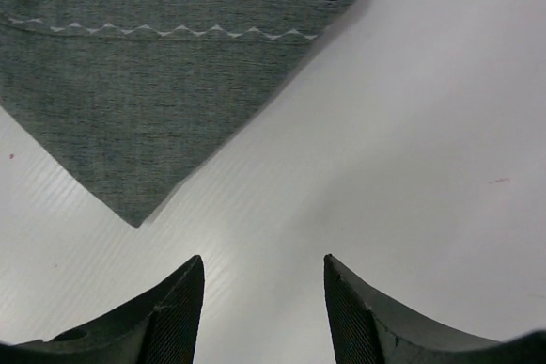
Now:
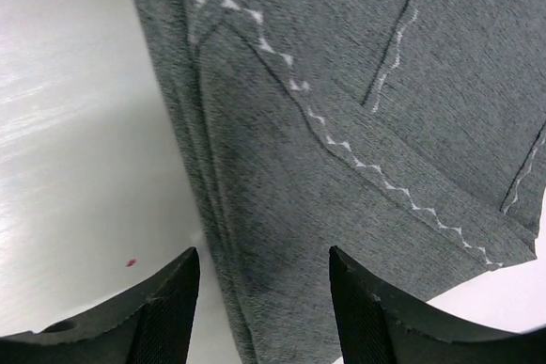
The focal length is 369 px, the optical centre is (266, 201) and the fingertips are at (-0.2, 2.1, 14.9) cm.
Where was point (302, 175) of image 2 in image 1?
[44, 59]
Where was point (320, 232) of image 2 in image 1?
[88, 89]
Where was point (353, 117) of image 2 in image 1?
[70, 4]
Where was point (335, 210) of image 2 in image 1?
[93, 69]
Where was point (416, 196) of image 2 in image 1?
[157, 24]
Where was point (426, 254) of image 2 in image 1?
[213, 64]
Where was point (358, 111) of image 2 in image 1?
out of view
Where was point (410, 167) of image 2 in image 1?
[138, 8]
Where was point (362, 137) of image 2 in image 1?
[85, 12]
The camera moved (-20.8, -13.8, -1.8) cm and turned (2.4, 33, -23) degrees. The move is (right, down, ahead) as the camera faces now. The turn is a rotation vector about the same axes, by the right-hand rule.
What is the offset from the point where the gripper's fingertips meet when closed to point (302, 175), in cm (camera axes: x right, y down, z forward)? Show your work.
Match in image 1: (44, 59)
Lens distortion: small
Without the rotation = (44, 59) rotated by (-2.4, -33, 23) degrees = (-277, -214)
Disparity in x = -277 - 302 = -579 px
Pixels from centre = -277 - 266 = -543 px
Depth = (focal length × move right - pixels from centre × move ahead) / disparity = (369 × (-20.8) - (-543) × (-1.8)) / (-579) = (-7675.2 - 977.4) / (-579) = -8652.6 / (-579) = 14.9 cm
Right of the camera = (x - centre x) × depth / focal length = (302 - 266) × 14.9 / 369 = 1.5 cm
Down from the camera = (y - centre y) × depth / focal length = (175 - 201) × 14.9 / 369 = -1.0 cm
Offset = (right, down, depth) - fingertips = (1.5, -1.0, 14.9) - (-0.2, 2.1, 14.9) = (1.7, -3.1, 0.0) cm
Would the fingertips close on that exact spot? no
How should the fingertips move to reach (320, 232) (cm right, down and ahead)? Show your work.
Match in image 1: (88, 89)
Lens distortion: small
Without the rotation = (88, 89) rotated by (-2.4, -33, 23) degrees = (-198, -111)
Disparity in x = -198 - 320 = -518 px
Pixels from centre = -198 - 266 = -464 px
Depth = (focal length × move right - pixels from centre × move ahead) / disparity = (369 × (-20.8) - (-464) × (-1.8)) / (-518) = (-7675.2 - 835.2) / (-518) = -8510.4 / (-518) = 16.4 cm
Right of the camera = (x - centre x) × depth / focal length = (320 - 266) × 16.4 / 369 = 2.4 cm
Down from the camera = (y - centre y) × depth / focal length = (232 - 201) × 16.4 / 369 = 1.4 cm
Offset = (right, down, depth) - fingertips = (2.4, 1.4, 16.4) - (-0.2, 2.1, 14.9) = (2.6, -0.7, 1.5) cm
Would the fingertips close on that exact spot? maybe
